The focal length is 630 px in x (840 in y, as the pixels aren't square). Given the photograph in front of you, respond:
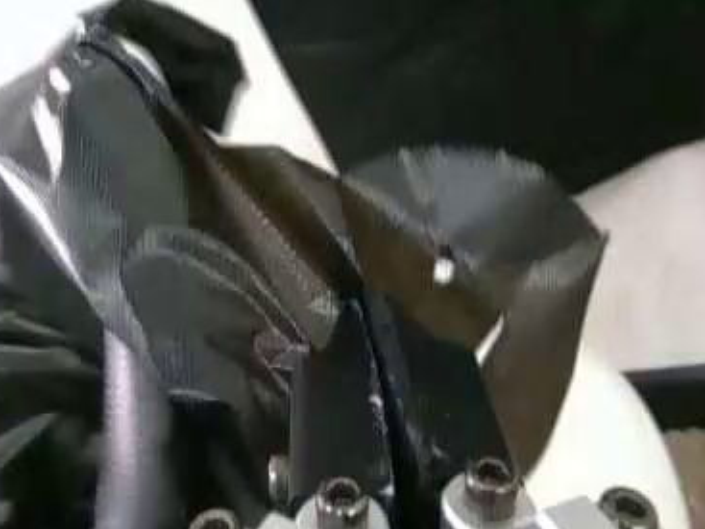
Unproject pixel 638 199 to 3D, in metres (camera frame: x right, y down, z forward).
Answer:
(0.198, -0.033, 0.454)

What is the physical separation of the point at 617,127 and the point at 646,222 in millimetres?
80

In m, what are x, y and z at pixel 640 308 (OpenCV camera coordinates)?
(0.224, 0.027, 0.506)

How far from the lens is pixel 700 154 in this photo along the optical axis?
0.423 m

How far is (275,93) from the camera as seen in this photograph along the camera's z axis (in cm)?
52.6

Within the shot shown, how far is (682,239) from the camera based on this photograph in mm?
459

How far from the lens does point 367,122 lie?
41.3cm

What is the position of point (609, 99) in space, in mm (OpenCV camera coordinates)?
(153, -73, 393)

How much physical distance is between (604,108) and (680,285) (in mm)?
148

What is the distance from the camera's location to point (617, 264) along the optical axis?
49.1 centimetres

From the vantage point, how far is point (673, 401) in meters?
0.536

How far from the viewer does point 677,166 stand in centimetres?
43.2

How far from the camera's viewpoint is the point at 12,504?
0.989 ft

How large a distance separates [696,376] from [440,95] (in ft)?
0.946

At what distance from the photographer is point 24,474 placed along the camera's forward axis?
0.304 m

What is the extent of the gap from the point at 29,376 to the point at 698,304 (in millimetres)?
458
